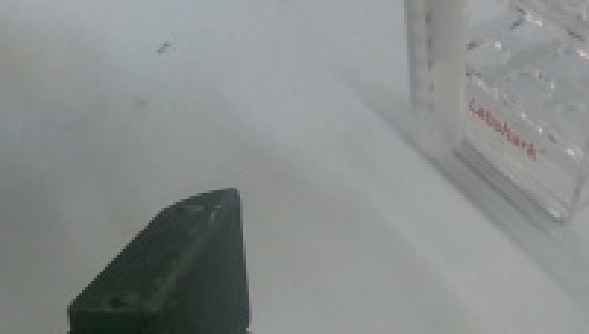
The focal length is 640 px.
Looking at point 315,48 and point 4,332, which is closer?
point 4,332

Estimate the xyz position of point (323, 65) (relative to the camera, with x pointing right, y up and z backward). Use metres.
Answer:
(0.015, 0.046, -0.300)

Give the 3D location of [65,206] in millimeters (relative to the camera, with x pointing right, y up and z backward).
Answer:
(-85, -16, -258)

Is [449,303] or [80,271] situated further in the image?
[80,271]

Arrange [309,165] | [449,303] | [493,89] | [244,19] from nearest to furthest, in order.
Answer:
[449,303]
[493,89]
[309,165]
[244,19]

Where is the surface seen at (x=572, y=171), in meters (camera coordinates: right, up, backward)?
(0.093, -0.001, -0.203)

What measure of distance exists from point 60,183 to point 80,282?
0.173 feet

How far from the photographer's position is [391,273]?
0.213 meters

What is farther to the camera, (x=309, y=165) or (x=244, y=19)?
(x=244, y=19)

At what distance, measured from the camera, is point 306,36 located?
317mm

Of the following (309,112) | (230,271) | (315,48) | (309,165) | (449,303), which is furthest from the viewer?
(315,48)

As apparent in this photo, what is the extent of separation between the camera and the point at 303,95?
0.287 m

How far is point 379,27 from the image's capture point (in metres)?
0.316

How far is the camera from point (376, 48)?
0.999ft

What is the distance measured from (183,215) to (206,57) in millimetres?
226

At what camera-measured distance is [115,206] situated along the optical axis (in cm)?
25.4

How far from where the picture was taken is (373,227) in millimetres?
229

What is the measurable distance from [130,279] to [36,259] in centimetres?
17.8

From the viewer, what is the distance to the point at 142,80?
1.010 ft

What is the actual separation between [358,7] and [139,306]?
278mm

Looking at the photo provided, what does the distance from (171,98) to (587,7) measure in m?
0.179

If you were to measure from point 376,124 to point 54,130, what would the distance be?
0.136 meters

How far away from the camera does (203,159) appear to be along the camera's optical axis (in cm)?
26.6
